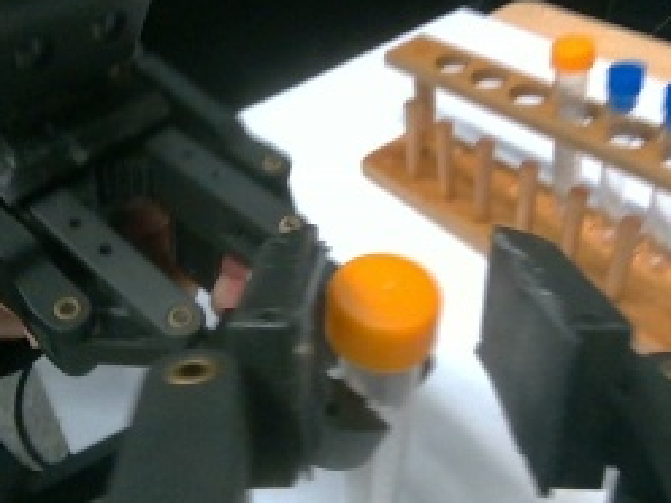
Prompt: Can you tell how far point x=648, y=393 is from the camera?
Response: 6.3 centimetres from the camera.

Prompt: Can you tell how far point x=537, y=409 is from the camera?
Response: 7.8 centimetres from the camera.

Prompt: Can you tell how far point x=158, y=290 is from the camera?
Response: 12.4 centimetres from the camera.

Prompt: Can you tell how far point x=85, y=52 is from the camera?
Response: 14.6 centimetres from the camera.

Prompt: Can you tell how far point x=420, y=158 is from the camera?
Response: 38.9 centimetres from the camera.

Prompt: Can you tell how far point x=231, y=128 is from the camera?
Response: 16.6 centimetres from the camera.

